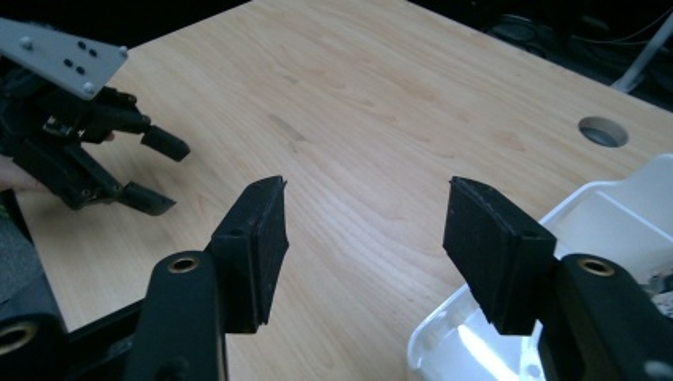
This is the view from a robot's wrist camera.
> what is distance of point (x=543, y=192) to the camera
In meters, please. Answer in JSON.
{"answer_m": 0.329}
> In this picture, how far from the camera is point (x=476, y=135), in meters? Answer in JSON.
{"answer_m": 0.378}
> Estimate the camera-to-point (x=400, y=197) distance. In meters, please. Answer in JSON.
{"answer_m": 0.329}
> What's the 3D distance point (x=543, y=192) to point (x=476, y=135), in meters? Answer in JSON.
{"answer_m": 0.091}
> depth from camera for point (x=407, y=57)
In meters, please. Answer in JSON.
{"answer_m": 0.472}
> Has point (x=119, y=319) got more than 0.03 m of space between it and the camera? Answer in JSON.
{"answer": true}
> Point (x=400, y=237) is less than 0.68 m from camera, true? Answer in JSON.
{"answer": true}
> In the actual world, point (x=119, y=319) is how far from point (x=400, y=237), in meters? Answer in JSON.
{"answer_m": 0.260}
